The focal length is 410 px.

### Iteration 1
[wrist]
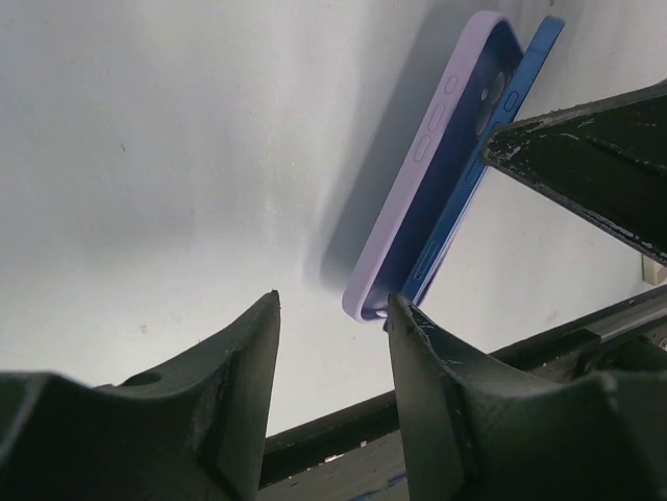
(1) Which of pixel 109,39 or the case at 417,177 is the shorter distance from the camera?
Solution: pixel 109,39
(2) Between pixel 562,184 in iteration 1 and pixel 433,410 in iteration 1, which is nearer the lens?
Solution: pixel 433,410 in iteration 1
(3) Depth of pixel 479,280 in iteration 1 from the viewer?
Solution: 28.5 cm

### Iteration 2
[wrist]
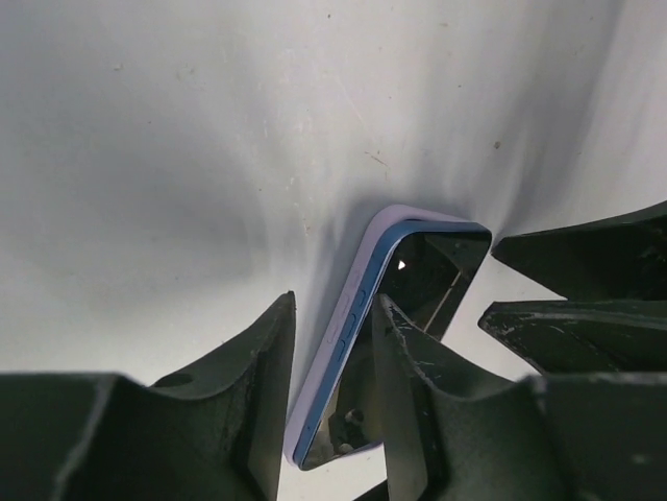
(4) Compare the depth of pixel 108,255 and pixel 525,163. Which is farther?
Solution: pixel 525,163
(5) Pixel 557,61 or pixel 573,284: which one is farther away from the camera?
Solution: pixel 573,284
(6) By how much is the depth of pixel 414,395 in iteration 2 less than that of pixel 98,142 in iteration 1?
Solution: 7.1 cm
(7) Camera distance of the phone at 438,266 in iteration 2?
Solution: 17.7 cm

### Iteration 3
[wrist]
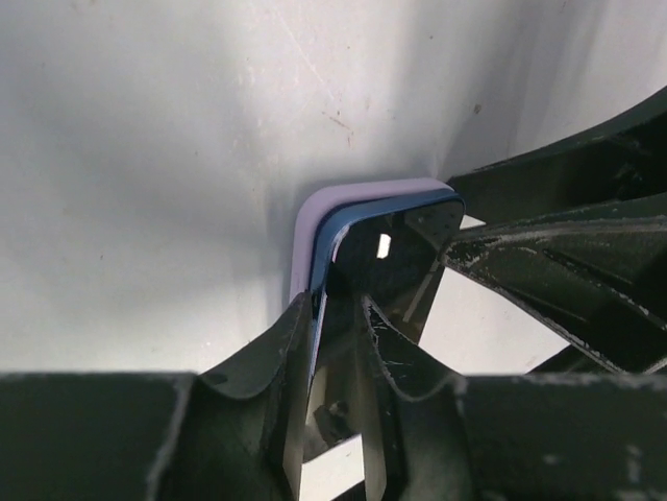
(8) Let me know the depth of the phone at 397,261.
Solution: 15.4 cm
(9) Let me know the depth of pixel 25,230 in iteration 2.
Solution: 11.0 cm
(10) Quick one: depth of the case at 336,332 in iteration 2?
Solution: 18.2 cm
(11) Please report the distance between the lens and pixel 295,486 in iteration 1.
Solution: 27.0 cm
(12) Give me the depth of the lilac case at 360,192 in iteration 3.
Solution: 15.0 cm
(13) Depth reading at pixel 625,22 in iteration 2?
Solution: 19.6 cm
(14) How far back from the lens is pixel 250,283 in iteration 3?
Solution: 15.1 cm
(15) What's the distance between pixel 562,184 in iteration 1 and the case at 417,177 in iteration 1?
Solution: 6.2 cm
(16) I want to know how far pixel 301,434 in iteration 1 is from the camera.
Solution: 26.1 cm
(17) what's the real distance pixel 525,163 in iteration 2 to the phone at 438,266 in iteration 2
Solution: 8.0 cm
